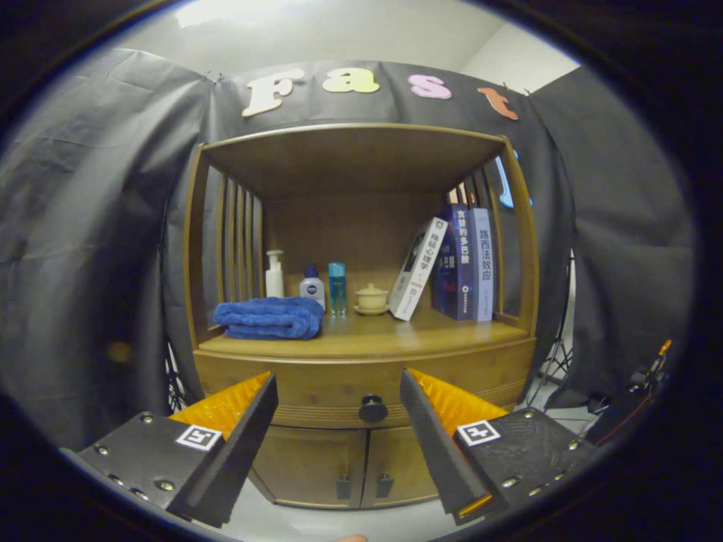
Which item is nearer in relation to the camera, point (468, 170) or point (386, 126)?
point (386, 126)

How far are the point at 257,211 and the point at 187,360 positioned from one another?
611 millimetres

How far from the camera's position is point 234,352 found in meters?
0.31

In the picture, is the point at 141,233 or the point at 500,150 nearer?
the point at 500,150

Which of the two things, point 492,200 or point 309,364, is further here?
point 492,200

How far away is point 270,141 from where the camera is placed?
13.42 inches

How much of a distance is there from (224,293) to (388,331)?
0.32 meters

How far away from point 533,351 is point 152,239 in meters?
1.04

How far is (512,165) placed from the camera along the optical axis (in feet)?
1.12

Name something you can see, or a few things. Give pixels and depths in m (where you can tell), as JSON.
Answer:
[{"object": "folded blue towel", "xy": [269, 318], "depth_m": 0.364}, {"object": "countertop", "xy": [371, 340], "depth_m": 0.374}, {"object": "little lidded cup", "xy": [371, 297], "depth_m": 0.567}, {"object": "pump bottle", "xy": [275, 274], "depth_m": 0.582}, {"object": "tripod", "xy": [557, 361]}]

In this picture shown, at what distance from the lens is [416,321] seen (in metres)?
0.49

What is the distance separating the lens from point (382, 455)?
298mm

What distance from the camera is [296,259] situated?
0.67 metres

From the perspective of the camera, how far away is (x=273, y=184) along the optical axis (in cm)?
54.9

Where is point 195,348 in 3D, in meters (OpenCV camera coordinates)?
(-0.253, 0.135, 0.299)

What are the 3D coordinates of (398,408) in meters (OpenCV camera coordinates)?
(0.057, 0.224, 0.300)

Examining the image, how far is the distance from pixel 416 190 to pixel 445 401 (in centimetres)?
65.9

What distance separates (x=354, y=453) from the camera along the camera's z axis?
0.30 metres
